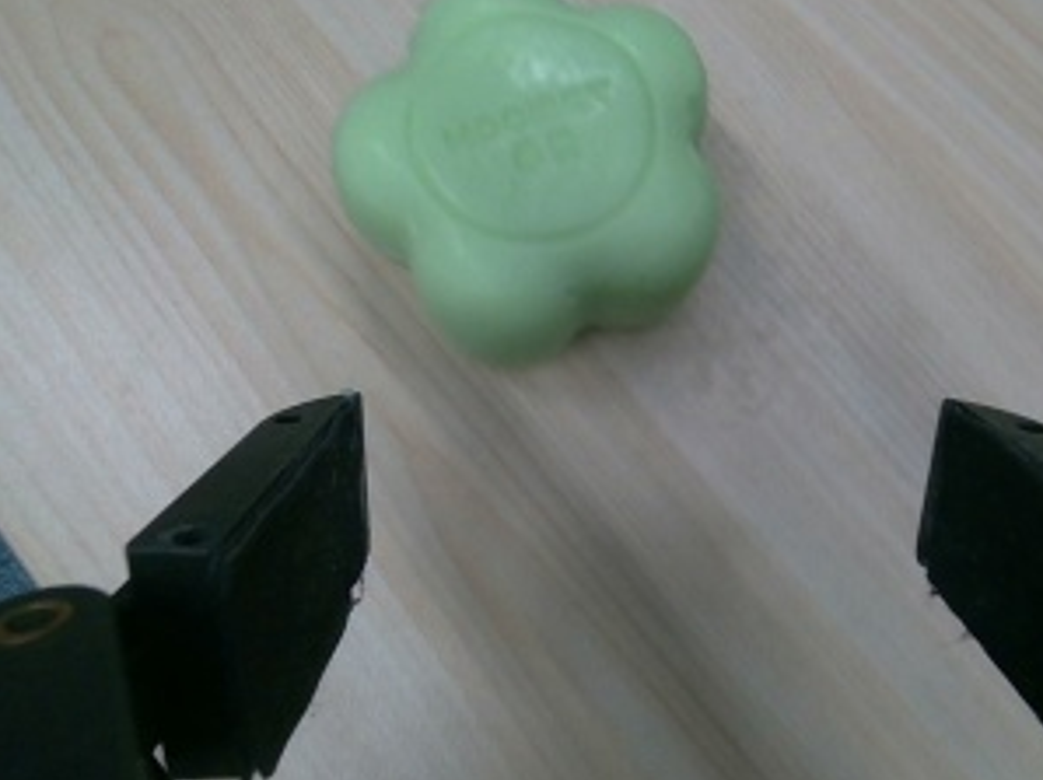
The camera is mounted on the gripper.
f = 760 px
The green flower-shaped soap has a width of 5.8 cm.
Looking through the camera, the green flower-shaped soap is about 11.6 cm away.
